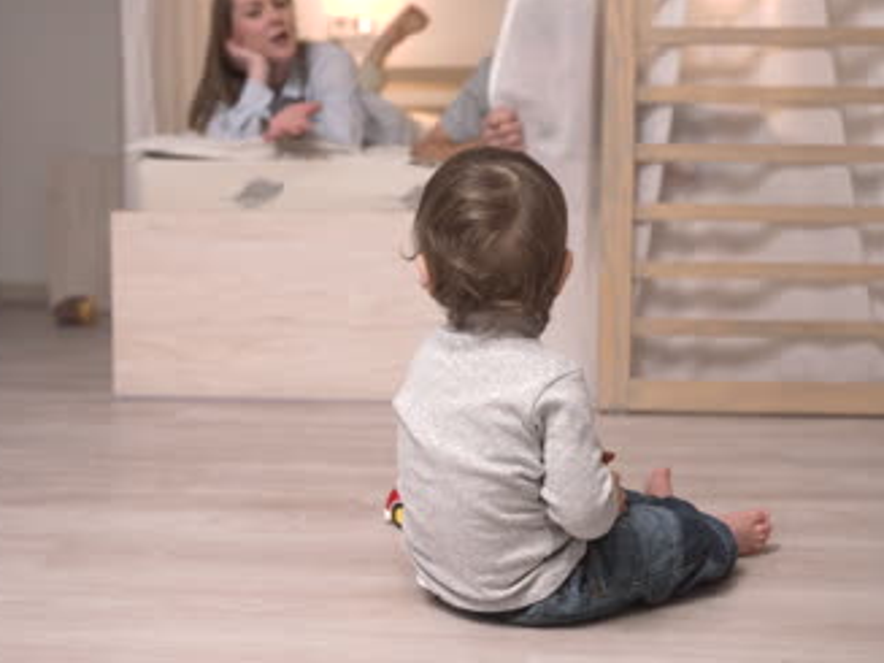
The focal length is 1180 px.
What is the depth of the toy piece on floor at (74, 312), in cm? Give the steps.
Opposite edges: (52, 311), (97, 311)
True size: about 12.7 cm
Apparent size = 97 - 52 = 45 px
Distance = focal length * true size / apparent size = 1180 * 12.7 / 45 = 333.0 cm
